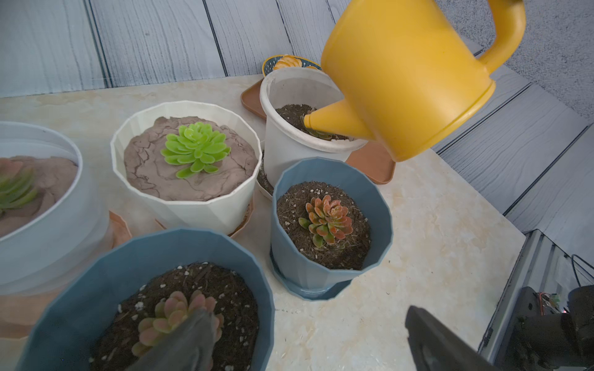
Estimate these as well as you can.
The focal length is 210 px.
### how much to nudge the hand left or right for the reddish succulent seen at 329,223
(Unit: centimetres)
2.9 cm right

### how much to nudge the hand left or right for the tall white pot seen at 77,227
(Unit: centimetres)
19.2 cm left

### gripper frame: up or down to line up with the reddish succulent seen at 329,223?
Down

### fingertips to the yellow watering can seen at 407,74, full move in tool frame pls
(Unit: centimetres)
7.6 cm right, then 9.4 cm up, then 11.2 cm forward

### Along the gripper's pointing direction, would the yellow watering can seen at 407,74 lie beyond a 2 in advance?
Yes

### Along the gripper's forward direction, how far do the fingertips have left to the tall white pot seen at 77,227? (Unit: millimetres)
84 mm

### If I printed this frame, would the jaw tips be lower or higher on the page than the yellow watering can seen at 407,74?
Lower

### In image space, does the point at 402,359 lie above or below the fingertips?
Below

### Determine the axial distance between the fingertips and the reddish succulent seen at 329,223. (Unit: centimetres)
13.7 cm

